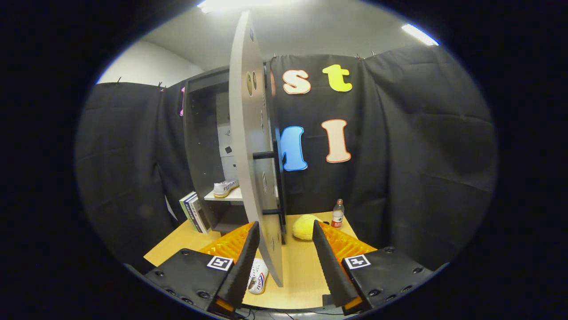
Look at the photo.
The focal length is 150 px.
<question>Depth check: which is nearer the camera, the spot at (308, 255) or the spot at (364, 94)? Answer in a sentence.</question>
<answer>Comparing how far the spot at (308, 255) and the spot at (364, 94) are from the camera, the nearer is the spot at (308, 255).</answer>
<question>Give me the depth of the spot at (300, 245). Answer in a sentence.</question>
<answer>Judging by eye, the spot at (300, 245) is 600 millimetres from the camera.</answer>
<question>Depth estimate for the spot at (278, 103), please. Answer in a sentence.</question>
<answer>The spot at (278, 103) appears at a camera distance of 862 millimetres.</answer>
